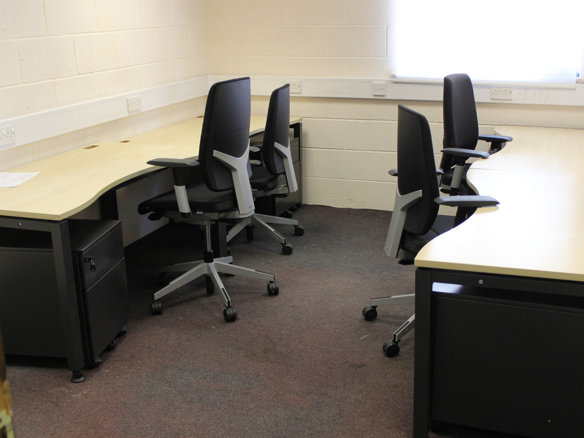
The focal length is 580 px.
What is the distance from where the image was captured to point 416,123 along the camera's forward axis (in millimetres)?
2262

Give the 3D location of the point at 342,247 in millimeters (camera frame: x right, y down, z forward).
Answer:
(338, 192, 3916)

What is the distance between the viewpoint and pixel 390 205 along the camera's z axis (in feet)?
15.3

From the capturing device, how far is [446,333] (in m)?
1.90

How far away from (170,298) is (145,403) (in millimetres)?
978

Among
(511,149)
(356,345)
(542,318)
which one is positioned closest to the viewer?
(542,318)

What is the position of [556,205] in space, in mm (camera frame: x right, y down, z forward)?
(1054, -52, 2302)

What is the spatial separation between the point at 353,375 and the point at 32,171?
6.04 feet

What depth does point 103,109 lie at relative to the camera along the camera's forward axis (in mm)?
3578

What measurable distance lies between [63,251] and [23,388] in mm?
608

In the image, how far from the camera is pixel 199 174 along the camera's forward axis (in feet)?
15.2

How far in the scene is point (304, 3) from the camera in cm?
448

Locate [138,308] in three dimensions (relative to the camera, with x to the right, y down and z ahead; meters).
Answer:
(-0.82, 0.48, 3.12)

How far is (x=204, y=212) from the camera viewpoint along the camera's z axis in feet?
9.82

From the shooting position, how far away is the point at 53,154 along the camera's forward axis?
10.7 ft

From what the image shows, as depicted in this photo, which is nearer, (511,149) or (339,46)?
(511,149)

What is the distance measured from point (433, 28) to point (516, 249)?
274cm

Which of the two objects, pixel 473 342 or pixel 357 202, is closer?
pixel 473 342

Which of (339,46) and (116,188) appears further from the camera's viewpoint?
(339,46)

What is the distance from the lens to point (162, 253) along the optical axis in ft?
12.8

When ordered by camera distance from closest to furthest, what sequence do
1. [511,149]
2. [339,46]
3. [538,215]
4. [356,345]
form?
[538,215] < [356,345] < [511,149] < [339,46]

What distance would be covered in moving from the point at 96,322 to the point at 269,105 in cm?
165

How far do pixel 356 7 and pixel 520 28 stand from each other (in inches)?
46.5
